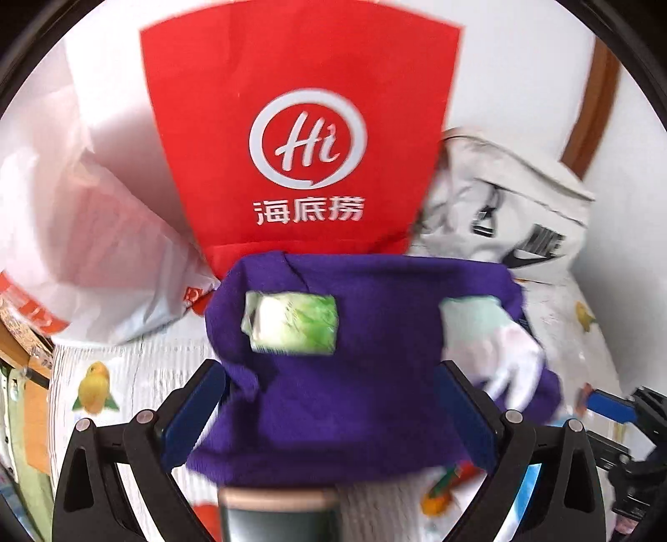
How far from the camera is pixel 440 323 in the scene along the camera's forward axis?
0.26 m

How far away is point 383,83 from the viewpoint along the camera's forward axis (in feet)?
0.43

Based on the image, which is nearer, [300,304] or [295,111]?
[295,111]

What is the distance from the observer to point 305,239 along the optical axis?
0.814 feet

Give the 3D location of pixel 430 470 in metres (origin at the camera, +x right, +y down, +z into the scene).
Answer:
(0.092, 0.163, 0.175)

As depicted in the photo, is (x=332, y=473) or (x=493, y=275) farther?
(x=493, y=275)

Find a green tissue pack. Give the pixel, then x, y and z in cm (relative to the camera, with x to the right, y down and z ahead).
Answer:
(291, 327), at (-3.3, 3.3, 22.0)

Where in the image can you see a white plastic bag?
(83, 233)

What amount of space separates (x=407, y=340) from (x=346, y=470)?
14.1 centimetres

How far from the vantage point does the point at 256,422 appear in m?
0.19

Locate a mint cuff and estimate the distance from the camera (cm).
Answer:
[475,314], 23.1 cm

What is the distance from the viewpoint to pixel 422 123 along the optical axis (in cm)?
15.8

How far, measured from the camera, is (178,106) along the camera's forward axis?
0.12m

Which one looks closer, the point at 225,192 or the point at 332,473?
the point at 332,473

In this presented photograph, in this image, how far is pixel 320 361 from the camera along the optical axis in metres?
0.23

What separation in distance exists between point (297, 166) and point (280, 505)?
0.24 m

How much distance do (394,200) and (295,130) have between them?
11.0cm

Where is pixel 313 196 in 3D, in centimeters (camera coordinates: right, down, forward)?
(-1.3, -7.9, 20.6)

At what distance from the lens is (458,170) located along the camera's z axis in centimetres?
24.4

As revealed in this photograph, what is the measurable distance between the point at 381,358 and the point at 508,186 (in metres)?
0.25

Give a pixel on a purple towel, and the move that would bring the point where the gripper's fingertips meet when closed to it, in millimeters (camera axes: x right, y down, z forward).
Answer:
(354, 395), offset (23, 59, 82)
